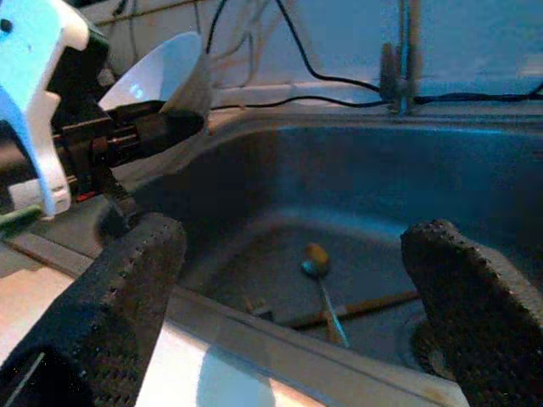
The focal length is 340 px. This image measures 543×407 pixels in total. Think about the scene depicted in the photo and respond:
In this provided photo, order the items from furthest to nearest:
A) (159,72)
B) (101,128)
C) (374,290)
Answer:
(374,290)
(159,72)
(101,128)

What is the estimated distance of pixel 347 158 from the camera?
0.50m

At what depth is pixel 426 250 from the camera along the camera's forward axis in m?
0.09

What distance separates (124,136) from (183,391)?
0.15 meters

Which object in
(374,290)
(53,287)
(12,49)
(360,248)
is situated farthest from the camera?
(360,248)

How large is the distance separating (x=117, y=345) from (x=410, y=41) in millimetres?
510

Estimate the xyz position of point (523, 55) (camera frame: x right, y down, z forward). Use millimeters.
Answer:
(314, -179, 421)

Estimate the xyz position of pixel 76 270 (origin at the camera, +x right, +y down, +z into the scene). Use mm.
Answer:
(-149, 55, 259)

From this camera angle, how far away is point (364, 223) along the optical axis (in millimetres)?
520

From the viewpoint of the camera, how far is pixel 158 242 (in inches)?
3.20

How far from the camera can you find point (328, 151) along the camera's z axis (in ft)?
1.68

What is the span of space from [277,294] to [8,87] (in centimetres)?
37.7

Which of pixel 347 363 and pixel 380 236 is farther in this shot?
pixel 380 236

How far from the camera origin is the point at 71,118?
18.7 centimetres

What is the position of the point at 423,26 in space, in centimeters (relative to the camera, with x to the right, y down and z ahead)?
(20.5, -23.3, 45.4)

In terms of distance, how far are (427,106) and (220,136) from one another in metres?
0.31

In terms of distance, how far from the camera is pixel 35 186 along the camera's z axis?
0.17 meters

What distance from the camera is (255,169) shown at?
1.806ft

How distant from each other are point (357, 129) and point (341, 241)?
0.555 ft

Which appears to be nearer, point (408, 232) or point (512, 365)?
point (512, 365)

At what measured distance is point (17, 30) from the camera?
146 mm

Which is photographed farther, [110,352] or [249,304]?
[249,304]

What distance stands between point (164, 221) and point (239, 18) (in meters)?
0.58
